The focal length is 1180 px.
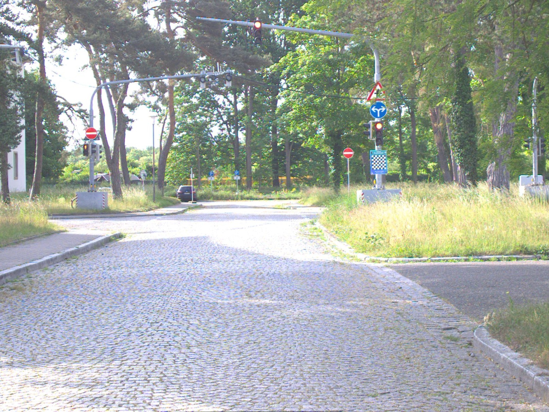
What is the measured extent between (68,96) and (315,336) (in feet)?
176

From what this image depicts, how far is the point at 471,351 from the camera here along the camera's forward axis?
11.0 m

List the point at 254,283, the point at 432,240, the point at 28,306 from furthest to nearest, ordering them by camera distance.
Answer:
1. the point at 432,240
2. the point at 254,283
3. the point at 28,306

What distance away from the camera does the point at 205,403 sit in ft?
26.8

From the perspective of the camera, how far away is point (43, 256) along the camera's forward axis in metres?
23.4

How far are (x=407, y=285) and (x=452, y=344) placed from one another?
6193mm

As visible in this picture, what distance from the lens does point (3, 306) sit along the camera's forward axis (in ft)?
49.3

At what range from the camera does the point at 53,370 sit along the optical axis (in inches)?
376

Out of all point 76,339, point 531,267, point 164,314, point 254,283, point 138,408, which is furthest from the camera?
point 531,267

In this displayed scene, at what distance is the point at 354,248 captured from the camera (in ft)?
88.7

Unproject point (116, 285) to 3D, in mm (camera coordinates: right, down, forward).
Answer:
(-2354, 1180, 17460)

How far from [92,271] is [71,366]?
10986 mm

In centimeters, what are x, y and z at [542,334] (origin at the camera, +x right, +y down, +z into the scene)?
(238, 113, 1045)

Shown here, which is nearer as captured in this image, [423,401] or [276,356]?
[423,401]

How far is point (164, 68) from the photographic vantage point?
200 ft

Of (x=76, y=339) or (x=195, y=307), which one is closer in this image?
(x=76, y=339)

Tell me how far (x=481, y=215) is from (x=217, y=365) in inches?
662

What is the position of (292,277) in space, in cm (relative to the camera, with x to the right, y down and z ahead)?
(28, 111, 1842)

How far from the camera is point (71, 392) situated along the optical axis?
860cm

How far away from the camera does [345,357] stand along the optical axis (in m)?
10.2

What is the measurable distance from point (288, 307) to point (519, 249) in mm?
9276

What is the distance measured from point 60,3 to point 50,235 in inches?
1477

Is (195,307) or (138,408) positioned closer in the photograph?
(138,408)
